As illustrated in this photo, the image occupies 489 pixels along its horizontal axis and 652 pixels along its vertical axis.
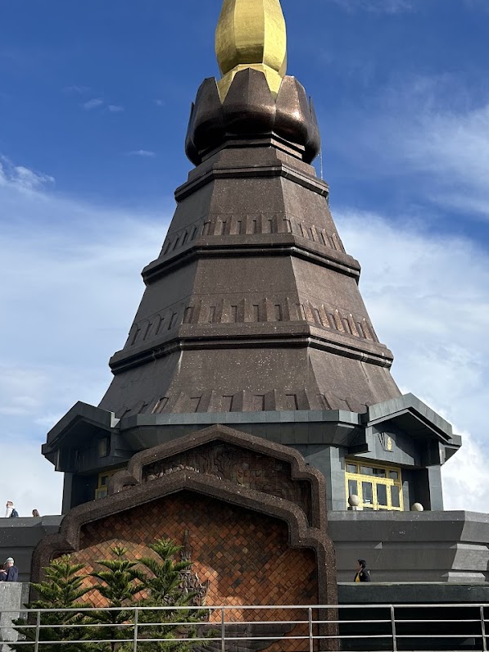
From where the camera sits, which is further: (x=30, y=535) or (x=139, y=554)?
(x=30, y=535)

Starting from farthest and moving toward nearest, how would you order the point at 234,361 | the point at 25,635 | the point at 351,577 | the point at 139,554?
the point at 234,361 > the point at 351,577 > the point at 139,554 > the point at 25,635

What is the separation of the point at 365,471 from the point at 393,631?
1091cm

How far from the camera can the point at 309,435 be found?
22.6 meters

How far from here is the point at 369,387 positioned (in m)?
25.9

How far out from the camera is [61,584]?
14.7 meters

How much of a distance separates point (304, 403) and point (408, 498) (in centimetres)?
458

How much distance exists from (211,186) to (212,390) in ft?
28.9

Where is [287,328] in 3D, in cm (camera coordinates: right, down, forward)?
(126, 9, 2531)

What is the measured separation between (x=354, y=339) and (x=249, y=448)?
29.4 ft

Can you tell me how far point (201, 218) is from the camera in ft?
95.6

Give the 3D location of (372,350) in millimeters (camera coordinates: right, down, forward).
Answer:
(4058, 799, 27246)

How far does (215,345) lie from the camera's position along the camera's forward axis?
25520 mm

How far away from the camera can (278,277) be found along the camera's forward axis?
27065 mm

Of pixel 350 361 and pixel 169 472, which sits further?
pixel 350 361

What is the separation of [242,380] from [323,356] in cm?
266

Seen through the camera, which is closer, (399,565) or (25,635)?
(25,635)

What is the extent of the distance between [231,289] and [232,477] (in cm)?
912

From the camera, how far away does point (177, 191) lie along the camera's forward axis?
104 ft

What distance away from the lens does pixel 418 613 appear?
15289mm

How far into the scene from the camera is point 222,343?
25425 mm

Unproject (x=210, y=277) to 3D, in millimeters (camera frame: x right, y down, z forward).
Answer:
(-1082, -1528, 27319)

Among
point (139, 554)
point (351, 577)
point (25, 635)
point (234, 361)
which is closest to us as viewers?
point (25, 635)
